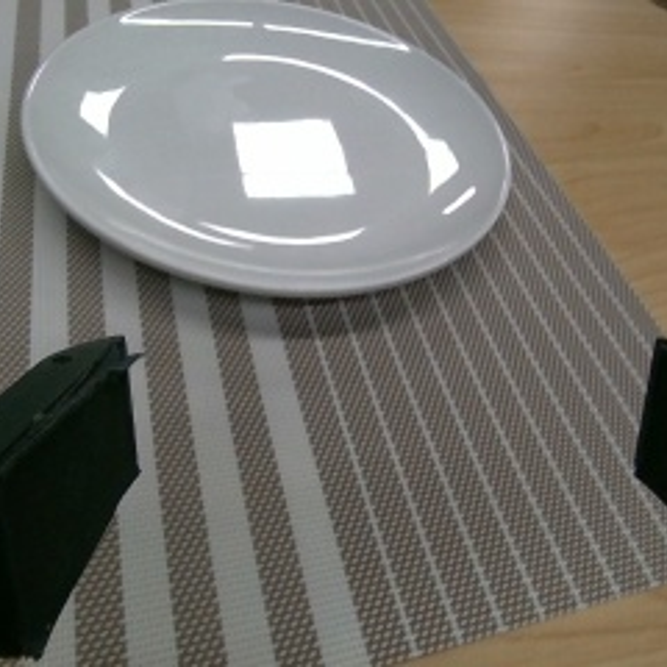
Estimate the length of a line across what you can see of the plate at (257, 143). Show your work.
Physical span ≈ 19.3 cm
Edges: (26, 148), (504, 148)
Span in pixels = 504 − 26 = 478 px
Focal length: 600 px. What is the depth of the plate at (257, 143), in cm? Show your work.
Distance from the camera = focal length × physical span ÷ span in pixels = 600 × 19.3 ÷ 478 = 24.2 cm
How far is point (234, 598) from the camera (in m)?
0.153
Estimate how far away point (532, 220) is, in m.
0.266
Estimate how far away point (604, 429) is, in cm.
20.4
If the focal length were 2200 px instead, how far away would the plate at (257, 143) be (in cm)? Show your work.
Distance from the camera = focal length × physical span ÷ span in pixels = 2200 × 19.3 ÷ 478 = 88.8 cm
